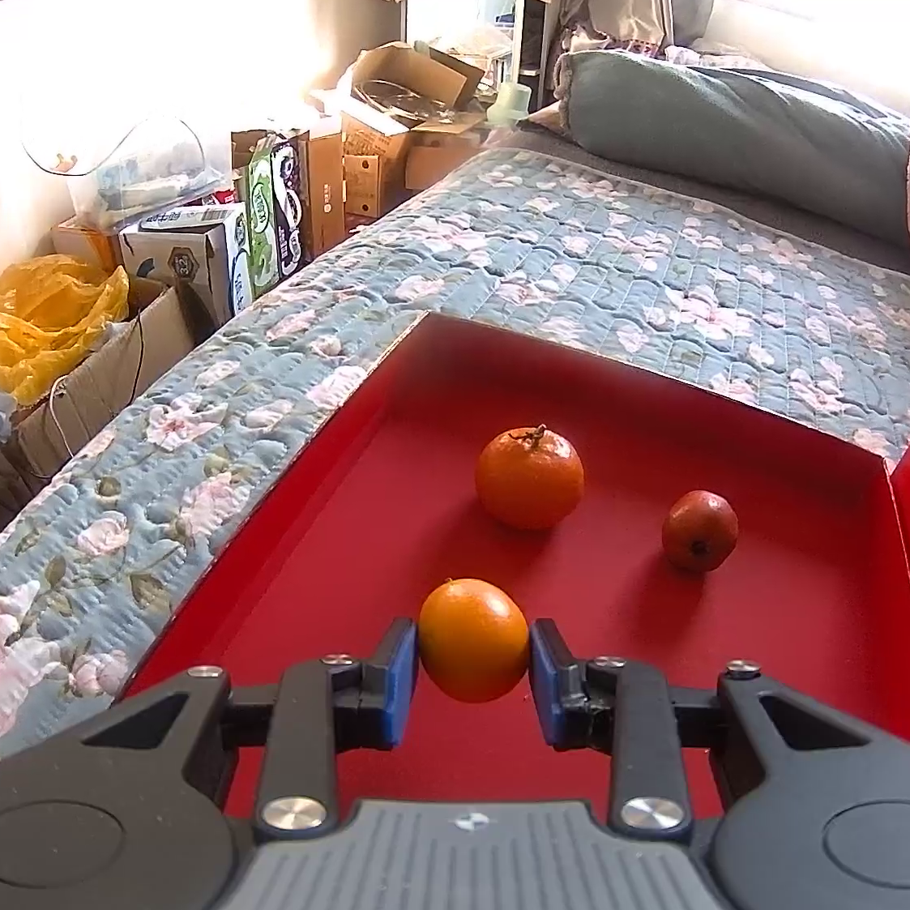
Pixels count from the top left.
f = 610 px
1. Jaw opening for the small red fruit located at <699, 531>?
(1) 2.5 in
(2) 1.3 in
(2)
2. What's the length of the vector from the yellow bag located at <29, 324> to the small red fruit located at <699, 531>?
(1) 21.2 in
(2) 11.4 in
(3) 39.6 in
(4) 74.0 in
(3)
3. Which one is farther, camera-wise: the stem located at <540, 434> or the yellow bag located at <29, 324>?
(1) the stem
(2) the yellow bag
(2)
